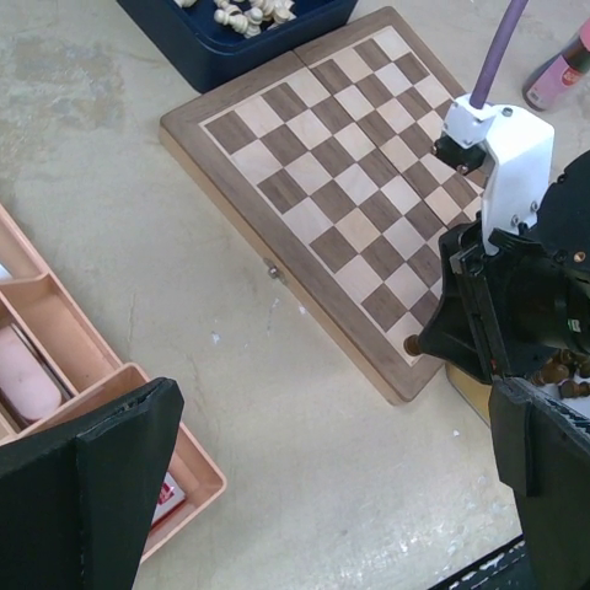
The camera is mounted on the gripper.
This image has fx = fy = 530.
Taken left-right from the claw, the board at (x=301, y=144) is located 2 inches left.
Along the gripper's pointing direction, the dark blue box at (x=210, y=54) lies ahead of the fingertips by 13 inches.
Depth-wise, along the approach, the board lies in front of the fingers by 12 inches.
For alignment with the dark blue box, the direction of travel is left.
